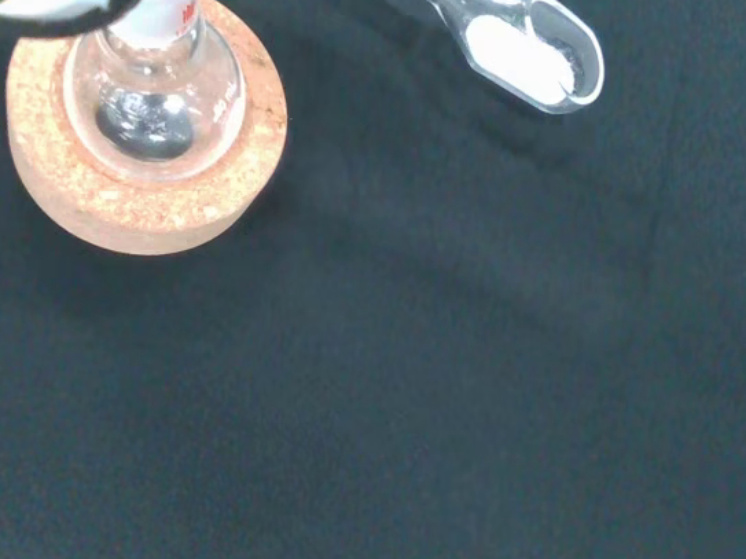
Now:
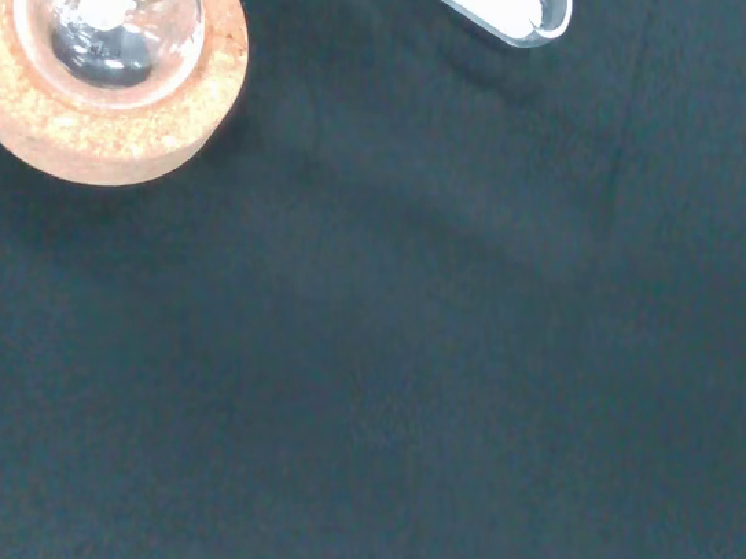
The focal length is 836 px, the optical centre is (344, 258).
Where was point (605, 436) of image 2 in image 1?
[649, 505]
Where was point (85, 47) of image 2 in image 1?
[132, 124]
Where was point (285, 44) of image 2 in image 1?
[321, 114]
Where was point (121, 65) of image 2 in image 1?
[165, 139]
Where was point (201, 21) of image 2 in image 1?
[241, 95]
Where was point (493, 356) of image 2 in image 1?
[533, 423]
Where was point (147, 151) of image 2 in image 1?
[189, 222]
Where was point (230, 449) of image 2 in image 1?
[267, 520]
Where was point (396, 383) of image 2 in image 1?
[434, 451]
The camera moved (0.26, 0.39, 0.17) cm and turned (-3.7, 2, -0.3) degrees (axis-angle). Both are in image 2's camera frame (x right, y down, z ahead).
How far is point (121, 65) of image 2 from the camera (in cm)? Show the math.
In image 1: (165, 139)
Lens distortion: small
Without the rotation = (165, 139) rotated by (3.7, -2, 0.3) degrees = (133, 81)
Parallax in y = 81 − 65 = 16 px
Pixels from centre = 81 − 258 = -177 px
Depth = (focal length × move down − pixels from centre × move ahead) ÷ parallax = (836 × 0.39 − (-177) × 0.17) ÷ 16 = (326.04 − (-30.09)) ÷ 16 = 356.13 ÷ 16 = 22.3 cm
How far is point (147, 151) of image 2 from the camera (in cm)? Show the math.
In image 1: (189, 222)
Lens distortion: small
Without the rotation = (189, 222) rotated by (3.7, -2, 0.3) degrees = (158, 166)
Parallax in y = 166 − 151 = 15 px
Pixels from centre = 166 − 258 = -92 px
Depth = (focal length × move down − pixels from centre × move ahead) ÷ parallax = (836 × 0.39 − (-92) × 0.17) ÷ 15 = (326.04 − (-15.64)) ÷ 15 = 341.68 ÷ 15 = 22.8 cm
